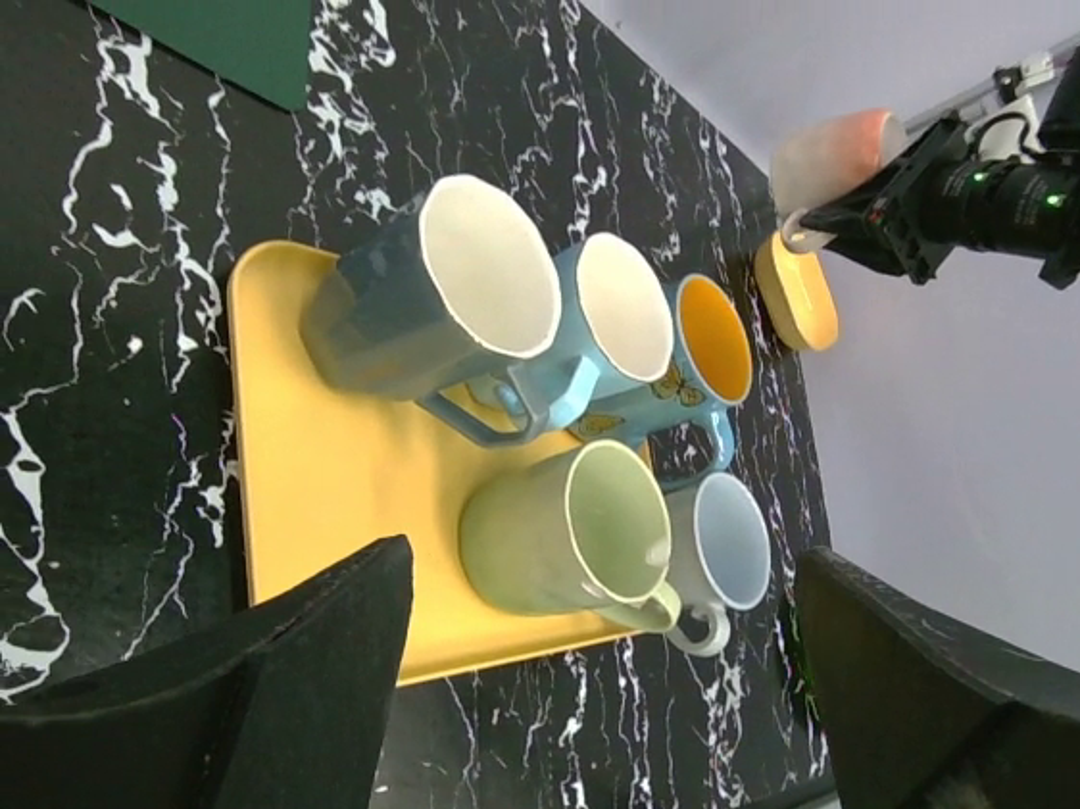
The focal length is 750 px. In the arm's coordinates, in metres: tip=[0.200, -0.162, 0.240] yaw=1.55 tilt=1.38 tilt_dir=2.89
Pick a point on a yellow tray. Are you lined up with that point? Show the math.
Yellow tray: at (343, 471)
Going straight down, the gripper lands at: (149, 668)
Gap right in the image ≈ 0.065 m
Gap up in the image ≈ 0.103 m
Image right, in the arm's axes = (cos(yaw), sin(yaw)) = (cos(1.55), sin(1.55)) = (0.021, 1.000)
Image up, in the arm's axes = (-sin(yaw), cos(yaw)) = (-1.000, 0.021)
Move = gap right × image right + gap up × image up = 0.065 × (0.021, 1.000) + 0.103 × (-1.000, 0.021) = (-0.102, 0.067) m
Goal = tip + move = (0.200, -0.162) + (-0.102, 0.067) = (0.098, -0.095) m
Distance to move = √((-0.102)² + 0.067²) = 0.122 m
Lined up (within 0.02 m)? 0.122 ≥ 0.02, so no
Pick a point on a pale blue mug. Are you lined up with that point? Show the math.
Pale blue mug: at (612, 344)
Going straight down, the gripper lands at: (149, 668)
Gap right in the image ≈ 0.140 m
Gap up in the image ≈ 0.171 m
Image right, in the arm's axes = (cos(yaw), sin(yaw)) = (cos(1.55), sin(1.55)) = (0.021, 1.000)
Image up, in the arm's axes = (-sin(yaw), cos(yaw)) = (-1.000, 0.021)
Move = gap right × image right + gap up × image up = 0.140 × (0.021, 1.000) + 0.171 × (-1.000, 0.021) = (-0.168, 0.144) m
Goal = tip + move = (0.200, -0.162) + (-0.168, 0.144) = (0.032, -0.018) m
Distance to move = √((-0.168)² + 0.144²) = 0.221 m
Lined up (within 0.02 m)? 0.221 ≥ 0.02, so no
